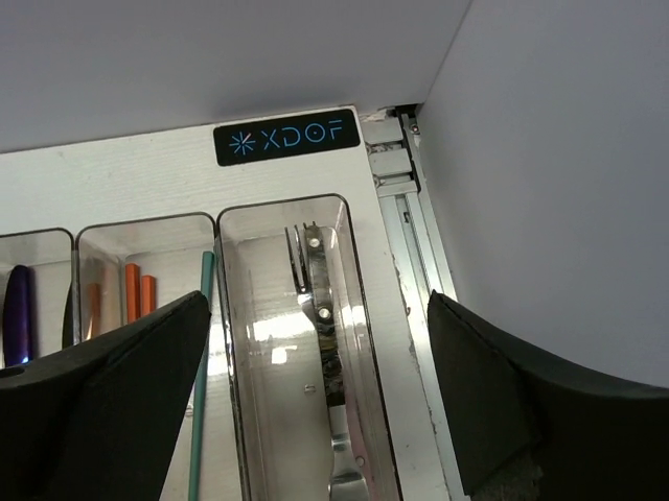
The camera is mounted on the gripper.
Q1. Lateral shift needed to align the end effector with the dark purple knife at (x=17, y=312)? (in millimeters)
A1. 203 mm left

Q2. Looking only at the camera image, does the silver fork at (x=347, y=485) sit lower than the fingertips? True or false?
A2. true

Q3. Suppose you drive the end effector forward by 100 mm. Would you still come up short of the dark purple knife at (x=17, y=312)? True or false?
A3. false

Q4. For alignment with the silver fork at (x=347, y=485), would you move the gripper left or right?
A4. right

